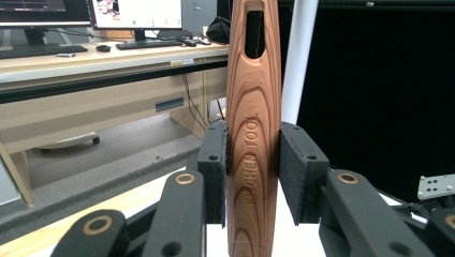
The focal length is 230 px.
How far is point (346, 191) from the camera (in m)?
0.064
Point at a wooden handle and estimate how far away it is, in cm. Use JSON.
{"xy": [253, 117], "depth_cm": 9.4}
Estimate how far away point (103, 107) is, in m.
1.346
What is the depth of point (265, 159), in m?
0.097
